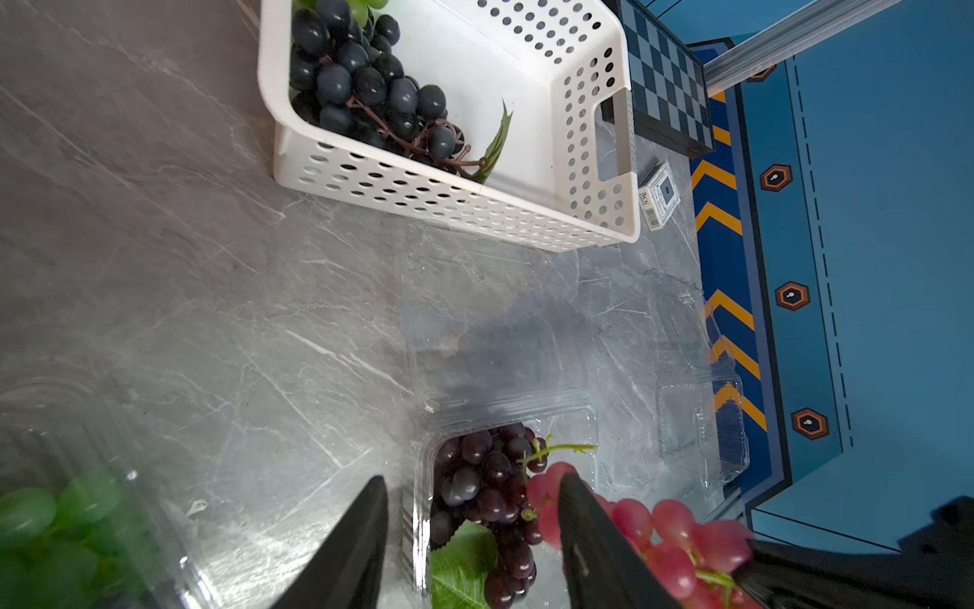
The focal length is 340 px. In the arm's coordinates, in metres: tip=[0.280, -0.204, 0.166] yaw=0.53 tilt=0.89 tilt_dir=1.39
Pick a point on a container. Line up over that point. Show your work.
Container: at (86, 466)
Where the gripper would land: (323, 420)
Gap right in the picture ≈ -0.098 m
Gap up in the picture ≈ -0.007 m
Picture right, in the arm's axes = (cos(yaw), sin(yaw)) = (cos(0.53), sin(0.53)) = (0.863, 0.506)
Picture up, in the arm's axes = (-sin(yaw), cos(yaw)) = (-0.506, 0.863)
Move = gap right · picture right + gap up · picture up = -0.098 · (0.863, 0.506) + (-0.007) · (-0.506, 0.863) = (-0.081, -0.056) m
Target = tip + move = (0.280, -0.204) + (-0.081, -0.056) = (0.199, -0.260) m
Length of the move = √((-0.081)² + (-0.056)²) = 0.098 m
Lined up to begin with (within 0.02 m)? 0.098 ≥ 0.02, so no
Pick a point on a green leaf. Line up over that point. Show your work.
Green leaf: at (464, 561)
Where the gripper would land: (323, 420)
Gap right in the picture ≈ 0.070 m
Gap up in the picture ≈ -0.076 m
Picture right, in the arm's axes = (cos(yaw), sin(yaw)) = (cos(0.53), sin(0.53)) = (0.863, 0.506)
Picture up, in the arm's axes = (-sin(yaw), cos(yaw)) = (-0.506, 0.863)
Move = gap right · picture right + gap up · picture up = 0.070 · (0.863, 0.506) + (-0.076) · (-0.506, 0.863) = (0.099, -0.030) m
Target = tip + move = (0.280, -0.204) + (0.099, -0.030) = (0.379, -0.234) m
Length of the move = √(0.099² + (-0.030)²) = 0.103 m
Lined up to begin with (within 0.02 m)? 0.103 ≥ 0.02, so no
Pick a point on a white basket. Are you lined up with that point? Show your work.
White basket: at (529, 54)
Where the gripper would land: (323, 420)
Gap right in the picture ≈ 0.178 m
Gap up in the picture ≈ 0.329 m
Picture right, in the arm's axes = (cos(yaw), sin(yaw)) = (cos(0.53), sin(0.53)) = (0.863, 0.506)
Picture up, in the arm's axes = (-sin(yaw), cos(yaw)) = (-0.506, 0.863)
Move = gap right · picture right + gap up · picture up = 0.178 · (0.863, 0.506) + 0.329 · (-0.506, 0.863) = (-0.013, 0.374) m
Target = tip + move = (0.280, -0.204) + (-0.013, 0.374) = (0.267, 0.170) m
Length of the move = √((-0.013)² + 0.374²) = 0.374 m
Lined up (within 0.02 m)? 0.374 ≥ 0.02, so no
